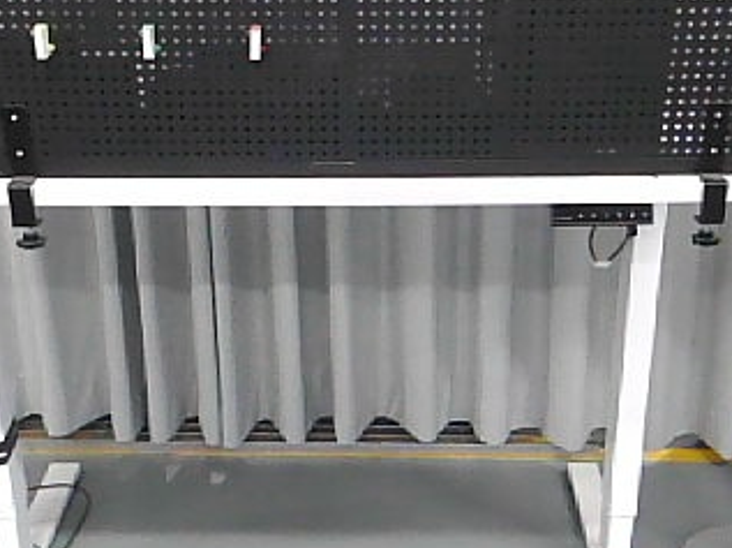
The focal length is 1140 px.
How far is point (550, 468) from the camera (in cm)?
237.8
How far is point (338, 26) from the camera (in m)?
1.34
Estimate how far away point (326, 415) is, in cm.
239.7
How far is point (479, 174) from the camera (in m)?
1.44
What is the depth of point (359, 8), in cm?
134.1
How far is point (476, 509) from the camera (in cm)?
225.4
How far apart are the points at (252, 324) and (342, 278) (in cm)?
23.2
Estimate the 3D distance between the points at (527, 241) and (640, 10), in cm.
89.6
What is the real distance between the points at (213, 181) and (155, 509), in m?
1.02
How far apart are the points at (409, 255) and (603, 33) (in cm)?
92.2
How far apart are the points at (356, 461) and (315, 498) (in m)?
0.15
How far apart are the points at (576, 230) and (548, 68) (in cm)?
84.0
